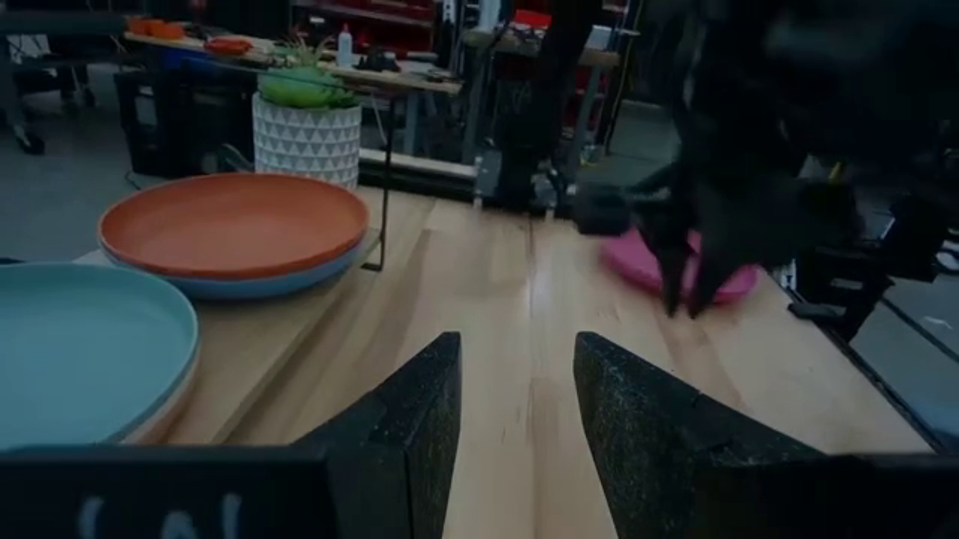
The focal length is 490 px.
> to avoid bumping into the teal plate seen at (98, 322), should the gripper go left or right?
Right
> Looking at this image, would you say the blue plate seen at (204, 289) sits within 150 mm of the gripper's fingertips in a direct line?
No
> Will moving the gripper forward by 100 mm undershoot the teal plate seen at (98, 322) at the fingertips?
Yes
